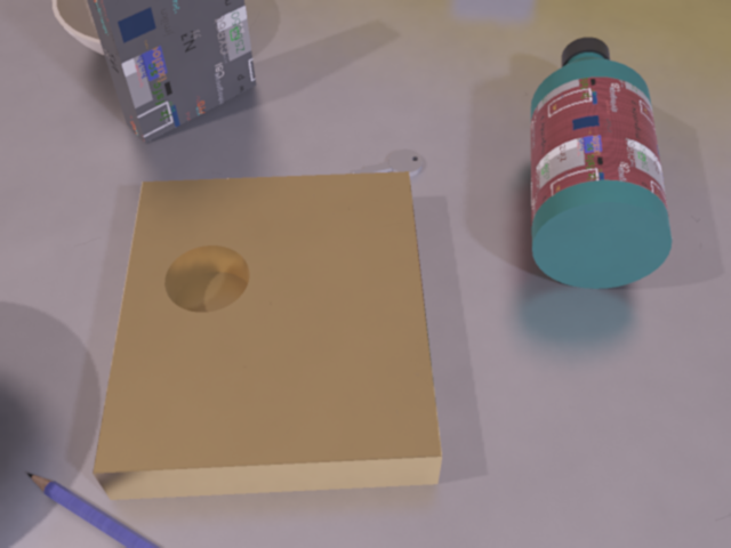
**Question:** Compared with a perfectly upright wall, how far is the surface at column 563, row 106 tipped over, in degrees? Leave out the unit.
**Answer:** 52

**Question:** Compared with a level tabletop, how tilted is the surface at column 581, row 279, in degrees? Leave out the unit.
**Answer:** 90

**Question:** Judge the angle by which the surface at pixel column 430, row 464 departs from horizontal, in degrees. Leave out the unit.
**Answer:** 90

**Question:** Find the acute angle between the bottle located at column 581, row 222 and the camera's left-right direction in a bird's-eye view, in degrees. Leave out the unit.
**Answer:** 83

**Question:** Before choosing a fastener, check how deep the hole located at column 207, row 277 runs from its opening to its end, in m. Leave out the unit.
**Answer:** 0.023

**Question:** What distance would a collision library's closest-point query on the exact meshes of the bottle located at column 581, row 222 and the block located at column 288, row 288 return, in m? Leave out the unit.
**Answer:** 0.060

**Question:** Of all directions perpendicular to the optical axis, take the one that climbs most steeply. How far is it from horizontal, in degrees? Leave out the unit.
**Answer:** 38

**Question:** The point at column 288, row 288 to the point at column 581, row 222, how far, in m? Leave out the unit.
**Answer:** 0.151

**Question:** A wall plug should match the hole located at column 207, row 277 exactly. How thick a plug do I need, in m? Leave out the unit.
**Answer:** 0.043

